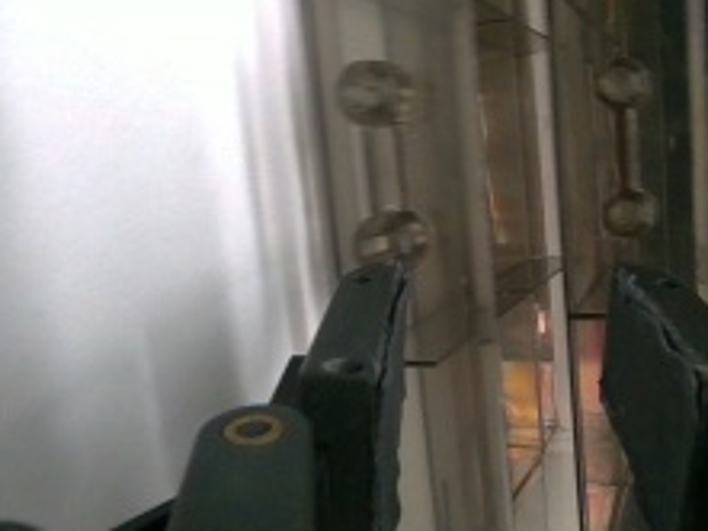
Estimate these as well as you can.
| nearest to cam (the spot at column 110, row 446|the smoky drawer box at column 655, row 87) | the spot at column 110, row 446 |
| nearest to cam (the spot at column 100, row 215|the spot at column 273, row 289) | the spot at column 100, row 215 |
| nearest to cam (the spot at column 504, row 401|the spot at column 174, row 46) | the spot at column 174, row 46 |
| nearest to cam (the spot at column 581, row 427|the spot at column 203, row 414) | the spot at column 203, row 414 |
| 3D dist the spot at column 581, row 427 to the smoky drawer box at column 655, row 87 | 73 mm |
